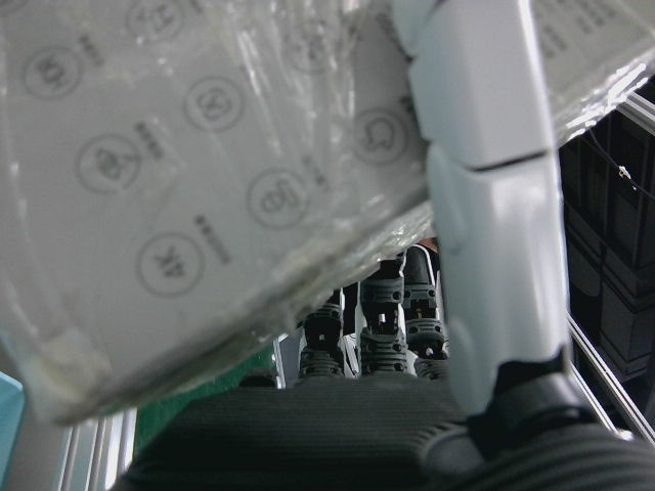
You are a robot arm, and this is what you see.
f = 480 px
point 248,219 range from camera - 0.093 m
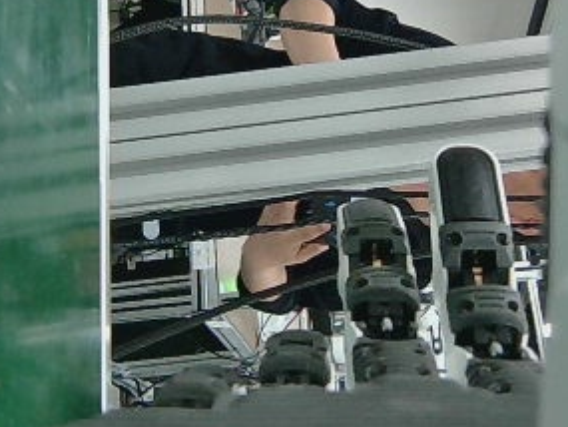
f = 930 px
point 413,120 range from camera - 0.453 m
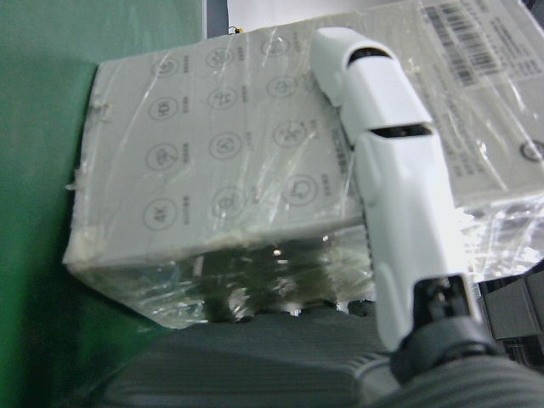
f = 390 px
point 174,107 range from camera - 0.116 m
